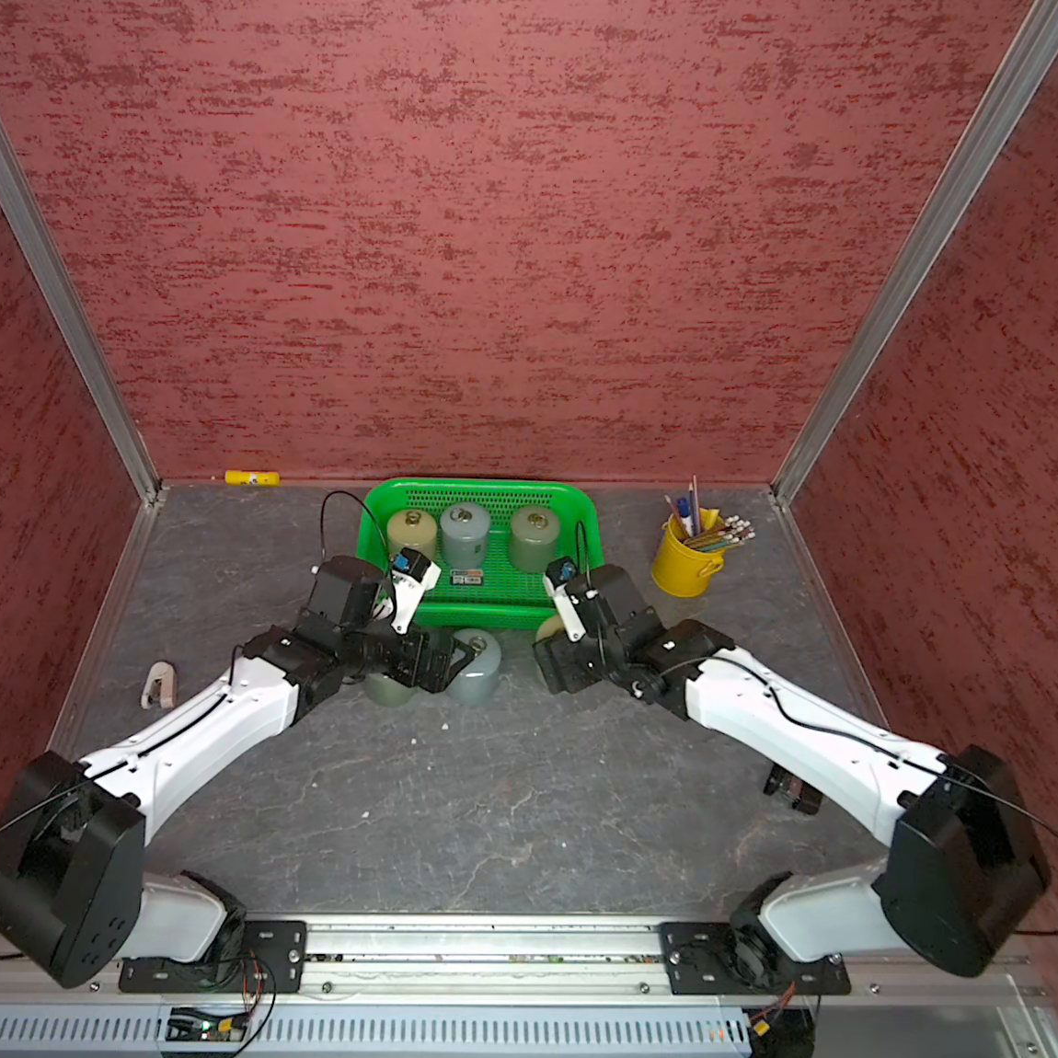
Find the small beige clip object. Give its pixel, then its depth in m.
(160, 677), 0.960 m
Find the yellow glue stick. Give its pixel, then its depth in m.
(257, 477), 1.243 m
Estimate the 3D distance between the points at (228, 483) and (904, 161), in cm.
112.3
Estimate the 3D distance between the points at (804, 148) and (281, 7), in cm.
63.6
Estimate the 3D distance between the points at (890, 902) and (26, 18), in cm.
115.6
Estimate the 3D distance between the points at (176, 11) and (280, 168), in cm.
17.9
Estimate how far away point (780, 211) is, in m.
0.883
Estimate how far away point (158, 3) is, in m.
0.714
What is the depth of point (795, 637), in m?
1.040
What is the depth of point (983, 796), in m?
0.428
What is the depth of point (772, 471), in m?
1.255
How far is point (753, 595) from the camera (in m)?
1.088
